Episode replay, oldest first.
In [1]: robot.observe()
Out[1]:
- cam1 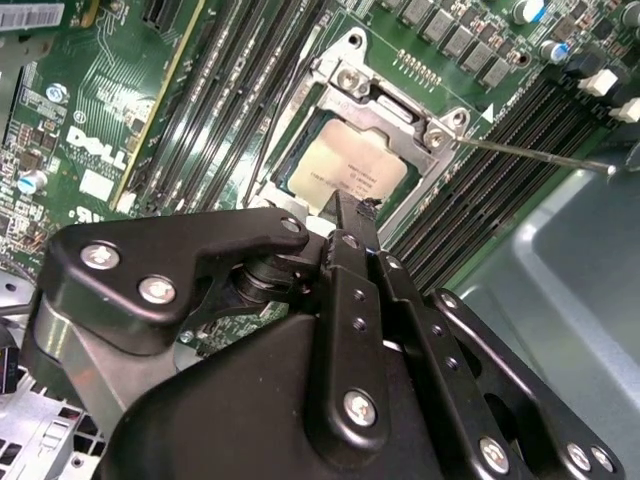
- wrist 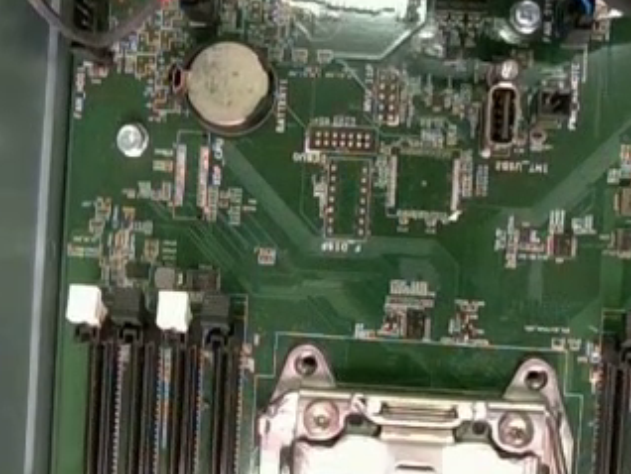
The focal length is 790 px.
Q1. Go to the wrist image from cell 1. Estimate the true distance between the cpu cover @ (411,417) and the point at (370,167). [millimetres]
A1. 61

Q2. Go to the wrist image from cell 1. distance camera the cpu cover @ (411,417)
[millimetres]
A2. 183

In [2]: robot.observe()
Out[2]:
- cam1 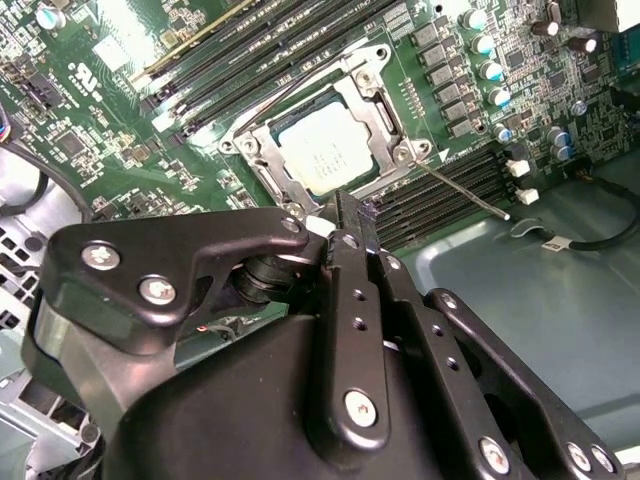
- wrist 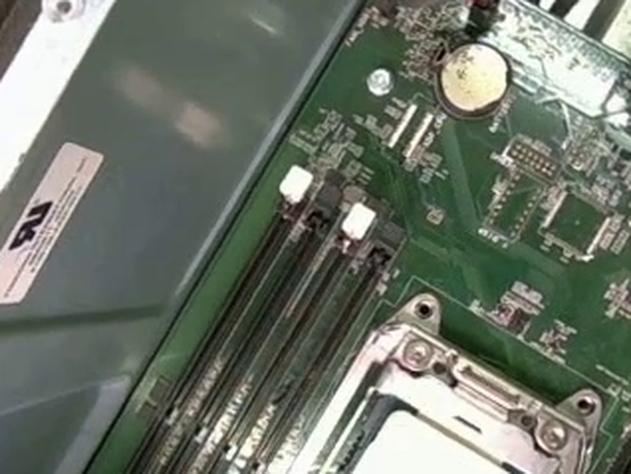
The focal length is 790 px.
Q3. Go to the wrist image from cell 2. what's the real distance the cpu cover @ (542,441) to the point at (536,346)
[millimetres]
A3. 28

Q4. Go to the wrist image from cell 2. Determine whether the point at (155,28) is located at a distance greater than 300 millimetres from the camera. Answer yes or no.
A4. No

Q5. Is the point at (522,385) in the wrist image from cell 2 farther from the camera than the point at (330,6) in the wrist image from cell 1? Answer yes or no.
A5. Yes

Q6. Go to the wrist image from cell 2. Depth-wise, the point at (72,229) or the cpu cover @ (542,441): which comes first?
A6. point at (72,229)

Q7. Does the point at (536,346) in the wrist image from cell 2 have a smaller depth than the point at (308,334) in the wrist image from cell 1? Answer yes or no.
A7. No

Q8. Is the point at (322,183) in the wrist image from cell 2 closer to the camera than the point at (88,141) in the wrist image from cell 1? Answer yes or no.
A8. No

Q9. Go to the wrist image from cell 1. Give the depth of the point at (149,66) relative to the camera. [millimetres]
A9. 199

